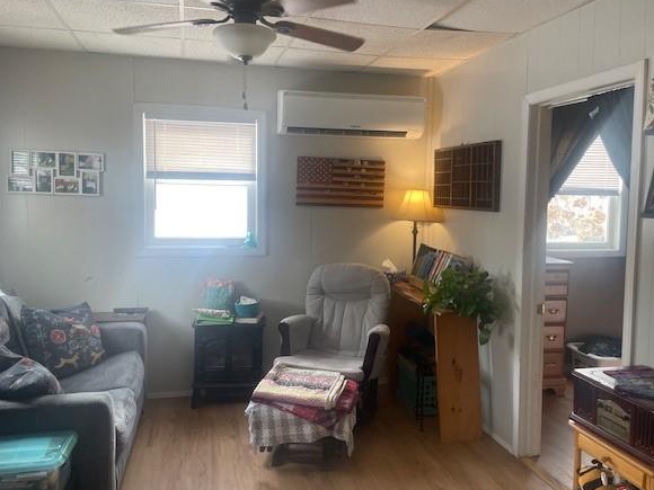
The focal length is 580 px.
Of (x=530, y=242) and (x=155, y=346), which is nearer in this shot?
(x=530, y=242)

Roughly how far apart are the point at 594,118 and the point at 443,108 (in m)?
1.08

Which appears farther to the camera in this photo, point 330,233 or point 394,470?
point 330,233

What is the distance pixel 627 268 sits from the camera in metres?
2.52

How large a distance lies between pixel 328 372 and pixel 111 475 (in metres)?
1.39

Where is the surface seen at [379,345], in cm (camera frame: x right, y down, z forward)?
(33, 64, 368)

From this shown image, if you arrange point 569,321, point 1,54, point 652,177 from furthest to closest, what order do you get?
1. point 569,321
2. point 1,54
3. point 652,177

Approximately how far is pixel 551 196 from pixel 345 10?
2.55 metres

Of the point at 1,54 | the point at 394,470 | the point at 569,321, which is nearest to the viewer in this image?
the point at 394,470

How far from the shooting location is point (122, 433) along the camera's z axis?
8.96ft

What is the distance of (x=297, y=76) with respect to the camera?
432 cm

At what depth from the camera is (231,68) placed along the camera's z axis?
4.23m

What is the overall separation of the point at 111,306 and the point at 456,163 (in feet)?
8.69

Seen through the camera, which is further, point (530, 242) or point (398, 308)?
point (398, 308)

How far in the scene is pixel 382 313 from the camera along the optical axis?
402 cm

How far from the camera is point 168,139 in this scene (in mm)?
4188

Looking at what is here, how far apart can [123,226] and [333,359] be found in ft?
5.77

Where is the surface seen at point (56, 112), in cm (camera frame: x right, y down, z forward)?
(-185, -91, 396)

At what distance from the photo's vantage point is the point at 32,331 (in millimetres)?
3270

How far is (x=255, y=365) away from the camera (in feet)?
13.5

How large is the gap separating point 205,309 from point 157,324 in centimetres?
43

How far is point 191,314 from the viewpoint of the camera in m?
4.29

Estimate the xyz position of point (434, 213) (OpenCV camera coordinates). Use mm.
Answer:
(813, -238, 4378)
